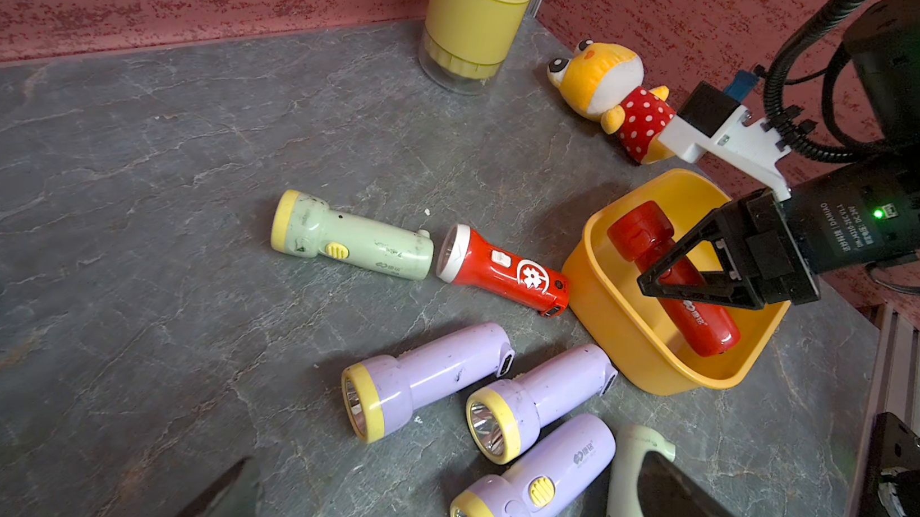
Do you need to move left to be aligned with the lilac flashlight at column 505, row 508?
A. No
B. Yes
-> A
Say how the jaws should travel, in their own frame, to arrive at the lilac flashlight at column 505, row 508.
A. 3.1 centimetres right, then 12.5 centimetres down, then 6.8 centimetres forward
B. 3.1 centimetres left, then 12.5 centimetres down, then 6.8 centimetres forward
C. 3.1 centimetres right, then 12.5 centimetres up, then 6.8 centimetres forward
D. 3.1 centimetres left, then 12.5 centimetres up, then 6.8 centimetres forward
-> A
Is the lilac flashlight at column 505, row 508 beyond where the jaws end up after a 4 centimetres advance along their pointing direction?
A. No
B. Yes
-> B
